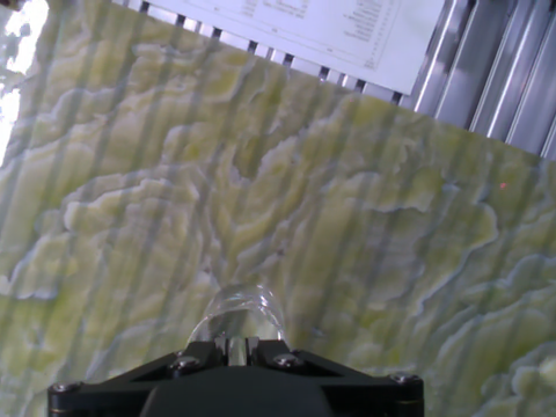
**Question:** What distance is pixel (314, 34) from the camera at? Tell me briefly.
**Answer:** Measured from the camera, pixel (314, 34) is 53.9 cm away.

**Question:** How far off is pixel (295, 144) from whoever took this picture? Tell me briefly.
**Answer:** Pixel (295, 144) appears at a camera distance of 54.9 cm.

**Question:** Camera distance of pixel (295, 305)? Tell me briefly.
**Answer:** Along the camera's viewing axis, pixel (295, 305) is 56.2 cm out.

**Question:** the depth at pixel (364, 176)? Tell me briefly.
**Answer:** The z-distance from the camera to pixel (364, 176) is 55.3 cm.

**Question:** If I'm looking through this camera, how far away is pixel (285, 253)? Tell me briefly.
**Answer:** Pixel (285, 253) appears at a camera distance of 55.8 cm.

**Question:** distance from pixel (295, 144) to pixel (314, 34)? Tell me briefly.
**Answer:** The Euclidean distance from pixel (295, 144) to pixel (314, 34) measures 11.3 cm.

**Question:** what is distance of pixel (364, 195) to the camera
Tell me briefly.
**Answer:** The distance from the camera to pixel (364, 195) is 55.5 cm.

